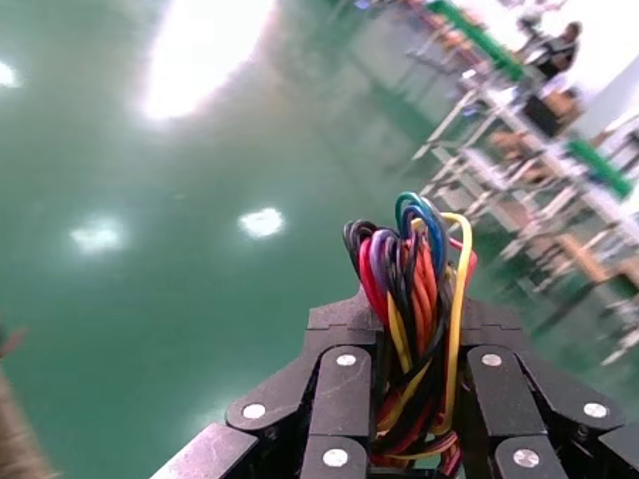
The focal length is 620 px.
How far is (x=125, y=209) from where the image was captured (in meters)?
2.32

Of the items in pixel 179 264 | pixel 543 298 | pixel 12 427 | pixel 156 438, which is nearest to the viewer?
pixel 12 427

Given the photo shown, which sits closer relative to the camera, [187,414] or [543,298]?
[187,414]

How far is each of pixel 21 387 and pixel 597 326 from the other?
12.690 ft

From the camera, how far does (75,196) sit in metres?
2.22

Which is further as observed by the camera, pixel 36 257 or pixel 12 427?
pixel 36 257

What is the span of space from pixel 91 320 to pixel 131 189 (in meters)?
0.70

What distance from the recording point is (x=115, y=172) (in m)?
2.43

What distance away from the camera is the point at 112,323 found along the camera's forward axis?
191.7cm

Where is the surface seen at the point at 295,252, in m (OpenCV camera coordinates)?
(-0.102, 0.063, 2.759)

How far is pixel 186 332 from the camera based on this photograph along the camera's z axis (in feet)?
6.77

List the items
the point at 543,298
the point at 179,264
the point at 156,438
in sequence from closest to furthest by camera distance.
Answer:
the point at 156,438 < the point at 179,264 < the point at 543,298

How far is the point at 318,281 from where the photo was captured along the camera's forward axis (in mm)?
2710

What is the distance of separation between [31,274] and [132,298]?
30.2 centimetres

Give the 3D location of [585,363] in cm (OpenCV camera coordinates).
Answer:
(167.6, 78.0, 373.2)

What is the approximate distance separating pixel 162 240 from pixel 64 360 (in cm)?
68.6

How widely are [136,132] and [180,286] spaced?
2.765ft

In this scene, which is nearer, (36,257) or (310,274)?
(36,257)

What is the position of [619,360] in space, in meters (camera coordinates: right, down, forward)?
(2.082, 0.839, 4.092)

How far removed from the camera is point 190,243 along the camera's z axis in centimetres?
240.0

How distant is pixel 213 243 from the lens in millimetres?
2484

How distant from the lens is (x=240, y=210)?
9.017 ft

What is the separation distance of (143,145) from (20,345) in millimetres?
1188
